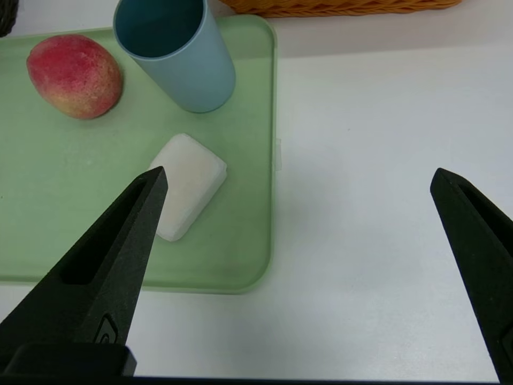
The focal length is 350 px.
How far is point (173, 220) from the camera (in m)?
0.298
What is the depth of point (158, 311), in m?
0.312
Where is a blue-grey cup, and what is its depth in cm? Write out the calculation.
Position in the image: (166, 30)
Endpoints: (140, 66), (220, 32)
Apparent span = √((220 - 140)² + (66 - 32)²) = 87 px
Physical span ≈ 6.7 cm
Distance from the camera = focal length · physical span / apparent span = 350 · 6.7 / 87 = 27.0 cm
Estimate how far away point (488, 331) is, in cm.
8.4
